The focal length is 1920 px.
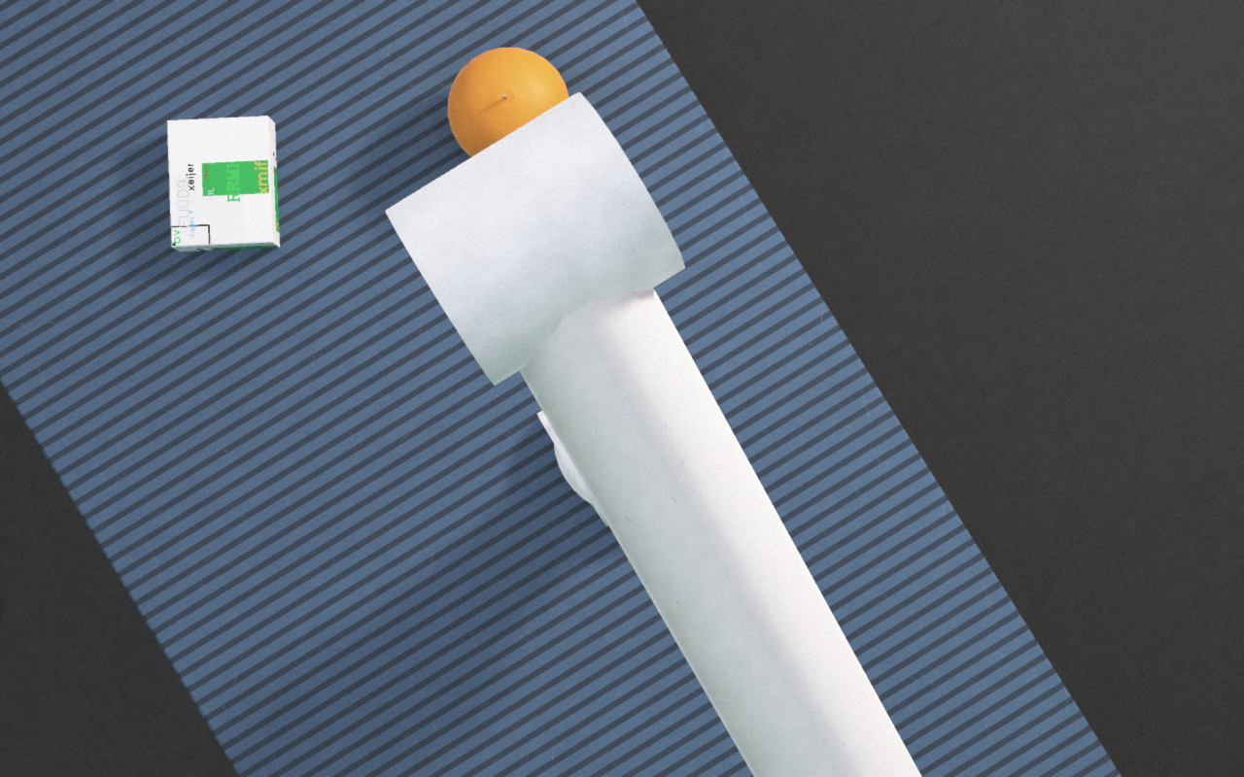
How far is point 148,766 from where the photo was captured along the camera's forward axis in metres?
1.967

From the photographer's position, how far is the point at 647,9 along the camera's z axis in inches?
78.91

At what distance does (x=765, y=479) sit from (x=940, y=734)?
0.693ft

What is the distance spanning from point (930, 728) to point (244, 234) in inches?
22.69

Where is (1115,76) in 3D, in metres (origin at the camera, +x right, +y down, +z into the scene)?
(0.513, -0.325, 2.000)

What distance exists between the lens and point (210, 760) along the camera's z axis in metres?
1.967

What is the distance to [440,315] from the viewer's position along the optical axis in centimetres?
133.0

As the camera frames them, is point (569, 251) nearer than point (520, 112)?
Yes

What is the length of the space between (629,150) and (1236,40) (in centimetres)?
94.2

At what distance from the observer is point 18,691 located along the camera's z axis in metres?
1.971

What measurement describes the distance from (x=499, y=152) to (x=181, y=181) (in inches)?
24.95

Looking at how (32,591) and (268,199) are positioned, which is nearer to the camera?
(268,199)

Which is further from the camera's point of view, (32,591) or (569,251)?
(32,591)

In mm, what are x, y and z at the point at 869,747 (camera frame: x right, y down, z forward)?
(102, 148, 790)

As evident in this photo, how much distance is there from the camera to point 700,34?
2.003 metres

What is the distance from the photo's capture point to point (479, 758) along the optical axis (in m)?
1.315

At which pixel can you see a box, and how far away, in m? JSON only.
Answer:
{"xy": [223, 184], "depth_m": 1.306}

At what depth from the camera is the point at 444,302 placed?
2.323 ft
